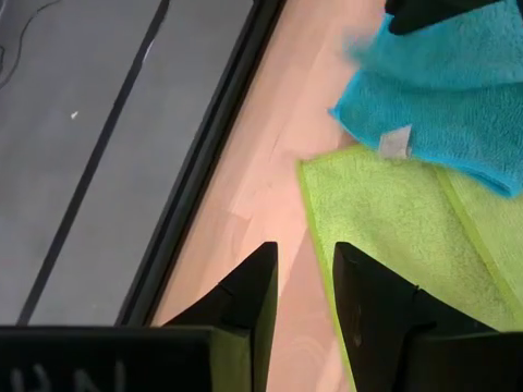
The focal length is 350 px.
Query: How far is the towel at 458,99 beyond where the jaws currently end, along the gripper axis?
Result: 158 mm more.
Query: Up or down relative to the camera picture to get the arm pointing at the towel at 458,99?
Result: Up, in its own frame.
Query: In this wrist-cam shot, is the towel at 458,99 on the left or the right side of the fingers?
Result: Should be right.
